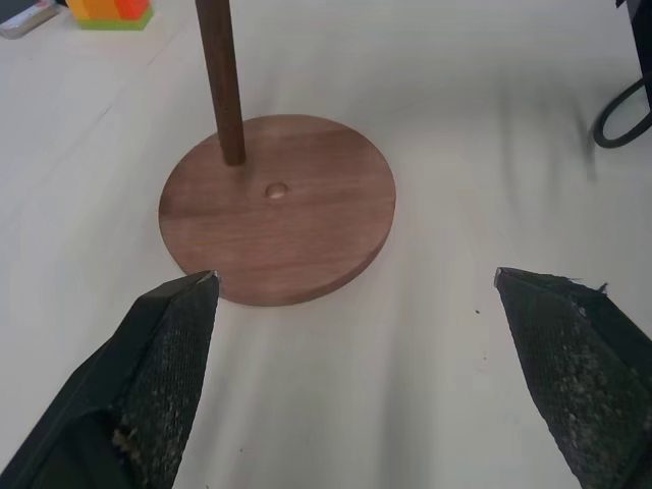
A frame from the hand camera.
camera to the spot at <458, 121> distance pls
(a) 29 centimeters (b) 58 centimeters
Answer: a
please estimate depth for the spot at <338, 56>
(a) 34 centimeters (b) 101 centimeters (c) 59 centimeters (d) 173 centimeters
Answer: a
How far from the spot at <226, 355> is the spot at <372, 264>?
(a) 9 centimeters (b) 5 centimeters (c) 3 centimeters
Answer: a
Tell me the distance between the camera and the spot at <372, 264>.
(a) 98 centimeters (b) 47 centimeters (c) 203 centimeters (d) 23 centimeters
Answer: d
